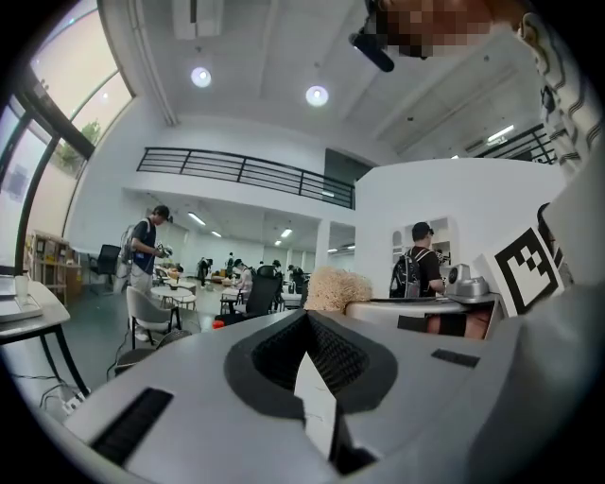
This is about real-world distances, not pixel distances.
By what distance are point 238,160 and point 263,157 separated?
25.45 inches

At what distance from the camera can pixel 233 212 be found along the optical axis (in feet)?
12.587

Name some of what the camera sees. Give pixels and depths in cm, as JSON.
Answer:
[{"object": "scrubber", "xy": [333, 286], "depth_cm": 13.9}]

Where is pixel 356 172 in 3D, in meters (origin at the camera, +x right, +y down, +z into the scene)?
(1.795, -2.316, 4.468)

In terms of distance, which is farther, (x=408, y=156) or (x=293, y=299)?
(x=408, y=156)

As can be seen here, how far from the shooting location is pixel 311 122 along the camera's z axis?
3.729m

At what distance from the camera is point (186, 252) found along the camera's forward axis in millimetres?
5190

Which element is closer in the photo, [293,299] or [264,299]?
[264,299]

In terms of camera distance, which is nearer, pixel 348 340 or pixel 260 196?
pixel 348 340

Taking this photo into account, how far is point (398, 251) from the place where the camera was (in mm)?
2108

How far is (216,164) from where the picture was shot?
2.998 metres

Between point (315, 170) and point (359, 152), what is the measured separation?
1.831 m

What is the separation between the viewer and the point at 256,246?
648.7 centimetres

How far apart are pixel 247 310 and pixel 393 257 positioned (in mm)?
2406

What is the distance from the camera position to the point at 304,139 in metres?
3.859

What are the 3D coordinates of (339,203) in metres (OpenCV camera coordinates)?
(1.029, -1.057, 4.012)

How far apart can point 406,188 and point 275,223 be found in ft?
11.813

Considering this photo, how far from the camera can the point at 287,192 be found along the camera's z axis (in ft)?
11.153
